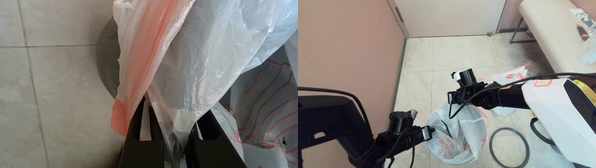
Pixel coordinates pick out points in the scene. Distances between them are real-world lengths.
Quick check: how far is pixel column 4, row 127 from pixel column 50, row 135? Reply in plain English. Just about 9.0 centimeters.
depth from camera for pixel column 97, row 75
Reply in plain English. Pixel column 97, row 75 sits about 45.1 centimeters away.
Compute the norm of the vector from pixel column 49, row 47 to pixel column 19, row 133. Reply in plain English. It comes to 19.3 centimeters.
